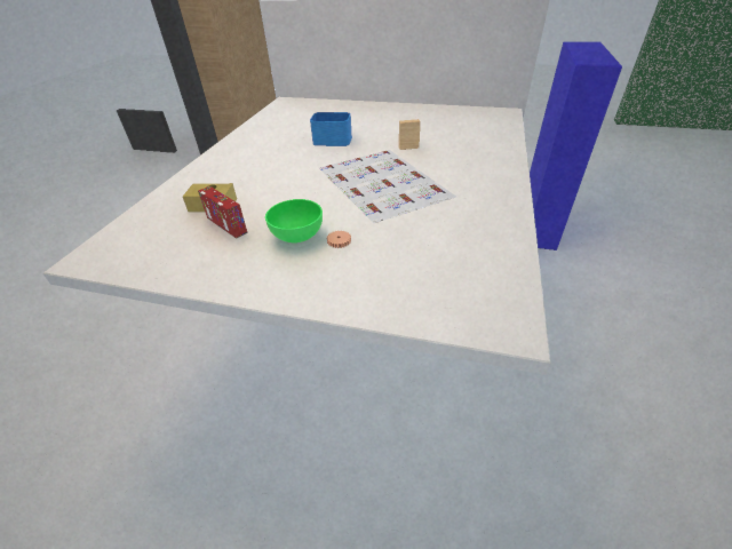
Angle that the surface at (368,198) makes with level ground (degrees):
0°
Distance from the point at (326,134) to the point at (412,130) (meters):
0.24 m
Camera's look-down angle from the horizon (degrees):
41°
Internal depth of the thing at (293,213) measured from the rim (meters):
0.05 m
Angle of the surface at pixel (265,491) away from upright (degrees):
90°
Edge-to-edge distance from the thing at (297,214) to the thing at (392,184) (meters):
0.10 m
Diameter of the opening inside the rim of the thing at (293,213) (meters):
0.10 m
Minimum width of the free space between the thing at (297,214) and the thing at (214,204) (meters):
0.05 m
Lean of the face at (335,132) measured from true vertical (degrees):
0°
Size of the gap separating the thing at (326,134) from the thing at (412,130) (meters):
0.14 m
